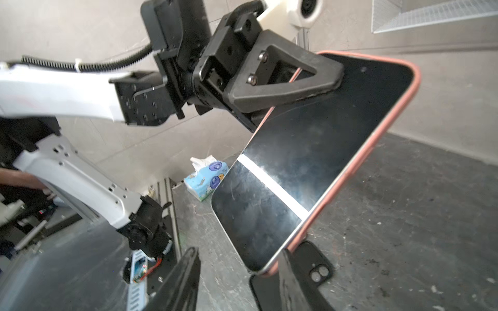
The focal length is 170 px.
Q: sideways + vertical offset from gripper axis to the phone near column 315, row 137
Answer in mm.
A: right by 49 mm, up by 47 mm
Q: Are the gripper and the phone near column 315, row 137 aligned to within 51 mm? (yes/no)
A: no
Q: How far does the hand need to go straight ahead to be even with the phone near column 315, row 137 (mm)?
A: 45 mm
